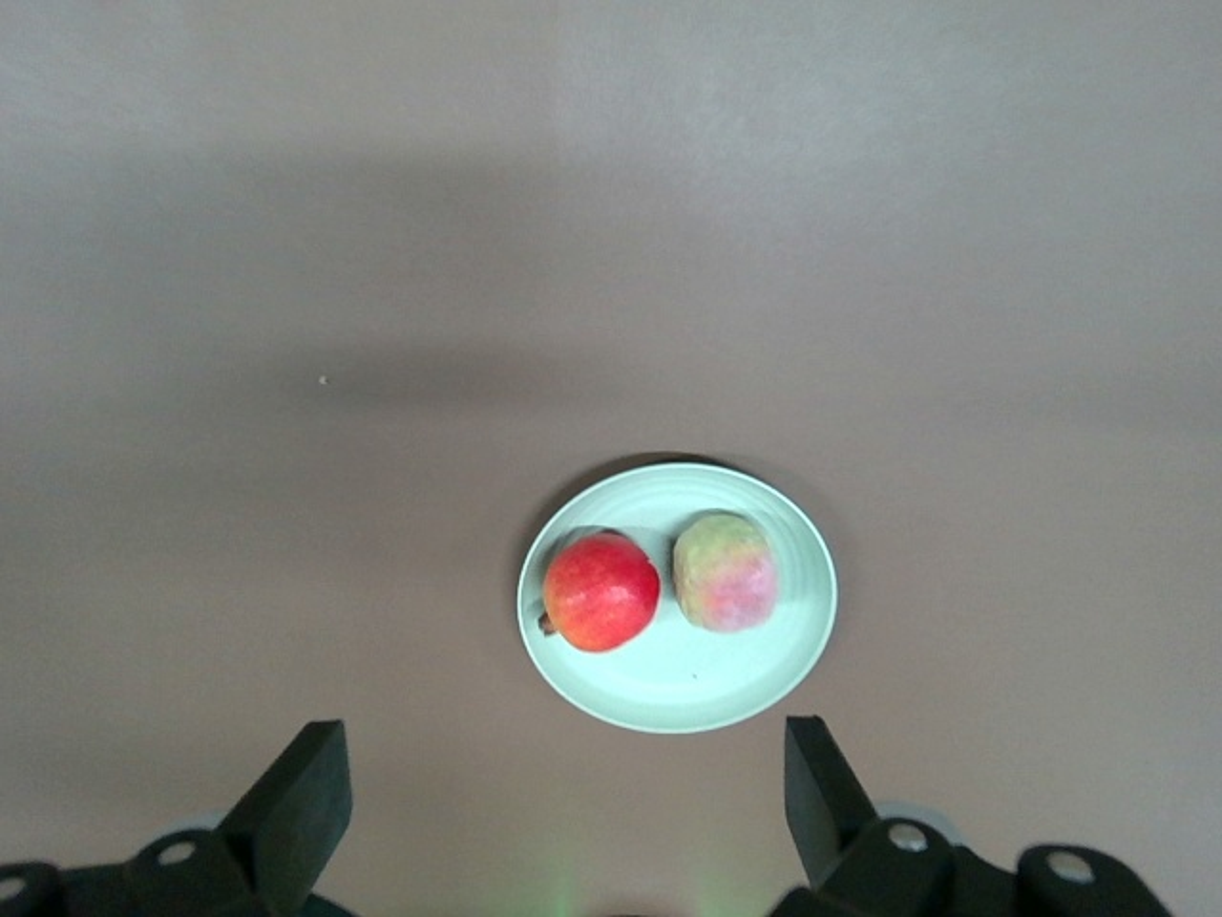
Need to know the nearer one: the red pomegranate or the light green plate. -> the red pomegranate
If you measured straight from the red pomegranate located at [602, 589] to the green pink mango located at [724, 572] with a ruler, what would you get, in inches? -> around 3.0 in
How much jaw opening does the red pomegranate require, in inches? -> around 2.9 in
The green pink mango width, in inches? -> around 2.5 in
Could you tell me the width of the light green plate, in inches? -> around 8.8 in
